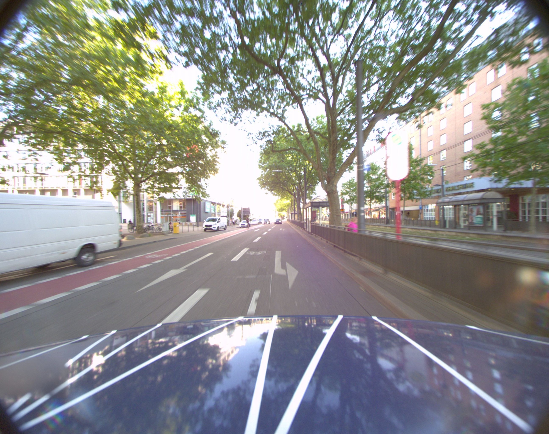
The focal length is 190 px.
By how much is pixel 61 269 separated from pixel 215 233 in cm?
1642

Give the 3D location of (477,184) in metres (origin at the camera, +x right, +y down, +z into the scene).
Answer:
(22.34, -3.83, 21.36)

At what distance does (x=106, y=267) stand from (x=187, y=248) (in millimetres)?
4400

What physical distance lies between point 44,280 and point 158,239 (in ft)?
38.1

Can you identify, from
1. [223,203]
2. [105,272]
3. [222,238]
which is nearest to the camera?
[105,272]

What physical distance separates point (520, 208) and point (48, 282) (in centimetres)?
4136

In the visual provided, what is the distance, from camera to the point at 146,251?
11.5 meters

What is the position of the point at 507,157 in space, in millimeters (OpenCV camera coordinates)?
(17564, -4655, 14627)

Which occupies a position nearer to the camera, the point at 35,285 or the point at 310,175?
the point at 35,285

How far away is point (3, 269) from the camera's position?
5.00 metres

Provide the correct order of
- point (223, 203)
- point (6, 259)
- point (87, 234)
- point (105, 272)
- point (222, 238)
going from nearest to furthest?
point (6, 259)
point (105, 272)
point (87, 234)
point (222, 238)
point (223, 203)

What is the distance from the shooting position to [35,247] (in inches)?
223

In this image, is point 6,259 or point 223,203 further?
point 223,203

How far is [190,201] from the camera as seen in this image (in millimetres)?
46861

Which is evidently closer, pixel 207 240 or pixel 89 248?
pixel 89 248

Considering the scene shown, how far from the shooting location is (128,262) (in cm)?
837

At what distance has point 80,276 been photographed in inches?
250

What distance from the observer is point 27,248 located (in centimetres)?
550

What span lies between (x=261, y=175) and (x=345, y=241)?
28.2 metres

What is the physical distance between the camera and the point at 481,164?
1313cm

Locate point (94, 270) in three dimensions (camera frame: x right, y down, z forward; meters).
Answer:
(-6.63, 1.89, 7.06)

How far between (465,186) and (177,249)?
31.0 m

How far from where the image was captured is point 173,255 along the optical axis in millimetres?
9689
